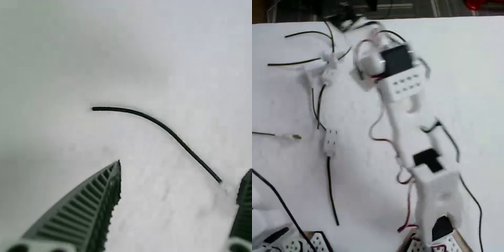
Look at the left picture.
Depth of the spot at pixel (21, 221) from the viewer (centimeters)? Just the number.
21.6
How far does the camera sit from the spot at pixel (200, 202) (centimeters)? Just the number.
20.2
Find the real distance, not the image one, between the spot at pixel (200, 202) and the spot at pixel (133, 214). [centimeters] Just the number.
5.9
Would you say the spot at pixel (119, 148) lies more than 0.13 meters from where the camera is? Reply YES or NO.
YES
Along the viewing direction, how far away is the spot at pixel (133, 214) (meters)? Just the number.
0.207
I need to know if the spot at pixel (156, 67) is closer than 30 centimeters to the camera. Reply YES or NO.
YES
